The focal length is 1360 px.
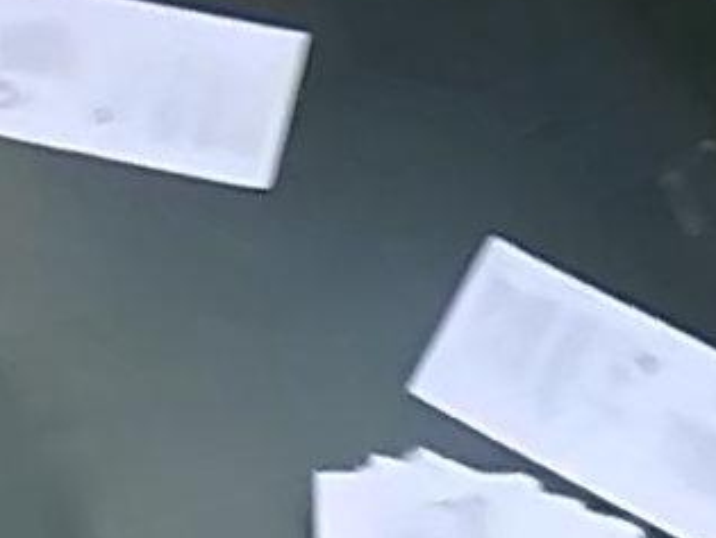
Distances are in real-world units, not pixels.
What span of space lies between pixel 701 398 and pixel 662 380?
0.012 m

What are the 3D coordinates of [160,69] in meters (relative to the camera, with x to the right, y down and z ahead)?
(-0.060, -0.061, 0.414)

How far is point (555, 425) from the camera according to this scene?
1.273ft

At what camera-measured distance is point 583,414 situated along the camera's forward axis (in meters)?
0.391

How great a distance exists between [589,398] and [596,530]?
4.8 centimetres

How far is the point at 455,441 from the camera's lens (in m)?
0.387

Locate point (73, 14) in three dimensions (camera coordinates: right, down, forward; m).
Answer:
(-0.089, -0.080, 0.421)

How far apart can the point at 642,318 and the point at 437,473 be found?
0.085 m

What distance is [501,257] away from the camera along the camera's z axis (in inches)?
15.87

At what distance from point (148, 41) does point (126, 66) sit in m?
0.011

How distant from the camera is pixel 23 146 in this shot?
407 mm

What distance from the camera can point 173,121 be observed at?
0.409 m

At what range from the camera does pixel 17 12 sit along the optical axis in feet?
1.371

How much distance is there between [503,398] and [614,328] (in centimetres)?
4.0

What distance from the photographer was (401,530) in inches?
13.68

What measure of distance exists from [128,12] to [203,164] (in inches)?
2.25

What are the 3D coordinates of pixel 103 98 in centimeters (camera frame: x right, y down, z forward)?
(-7.8, -5.2, 41.2)

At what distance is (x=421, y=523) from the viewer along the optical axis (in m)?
0.349
